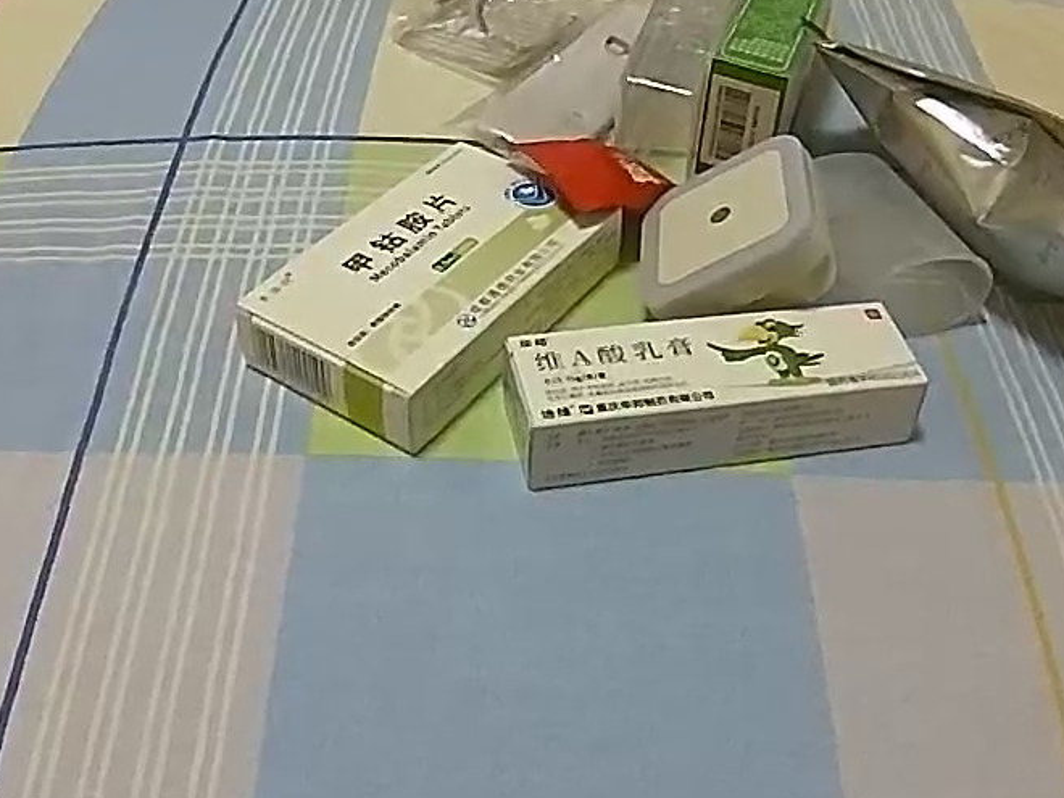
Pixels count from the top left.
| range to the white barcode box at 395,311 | 36.5 centimetres |
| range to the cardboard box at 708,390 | 34.0 centimetres |
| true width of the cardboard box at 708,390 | 4.5 centimetres |
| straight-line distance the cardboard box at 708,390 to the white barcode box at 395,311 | 9.8 centimetres |
